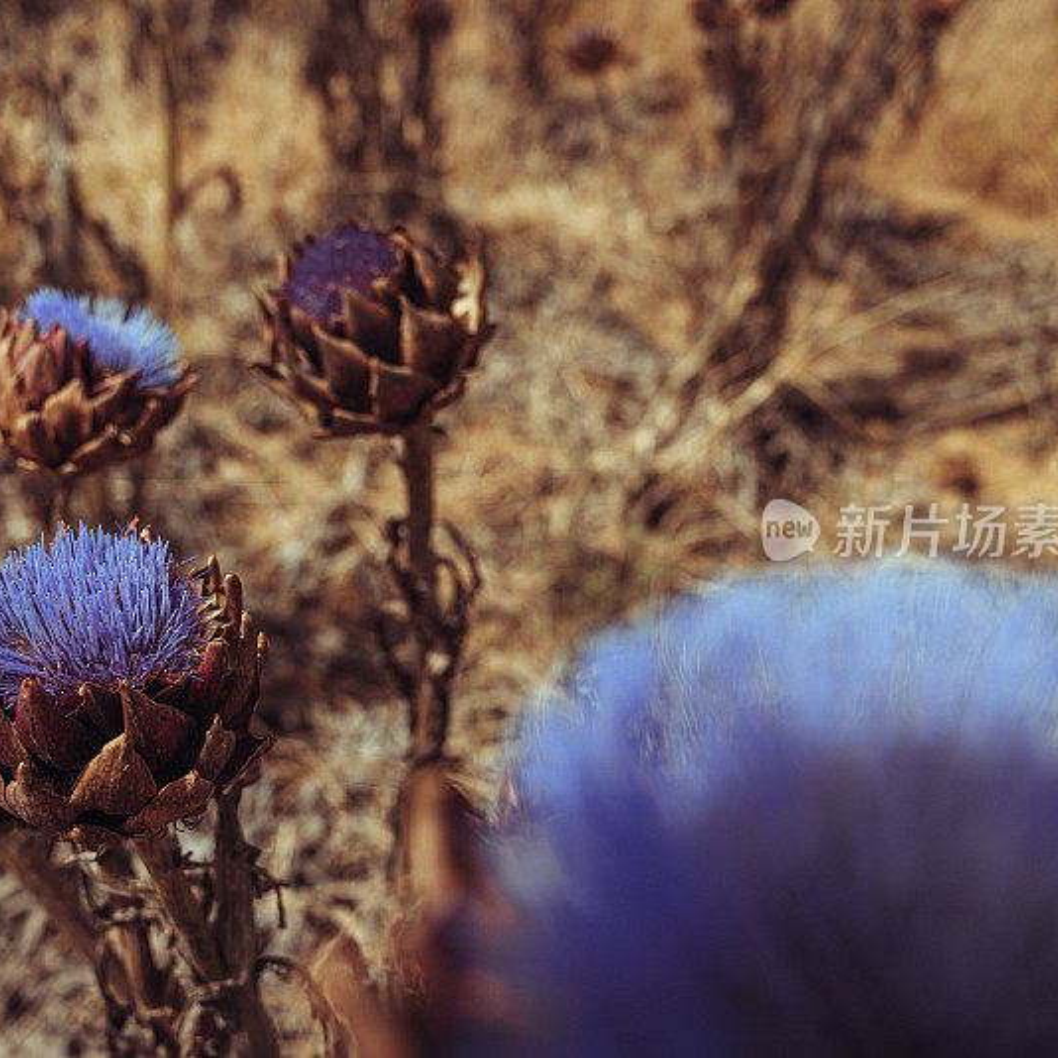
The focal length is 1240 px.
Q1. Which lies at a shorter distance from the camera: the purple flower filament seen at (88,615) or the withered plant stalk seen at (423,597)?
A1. The purple flower filament.

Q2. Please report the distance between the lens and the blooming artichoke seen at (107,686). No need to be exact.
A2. Approx. 39 cm.

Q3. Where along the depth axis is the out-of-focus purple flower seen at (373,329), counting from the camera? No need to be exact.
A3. Approx. 52 cm.

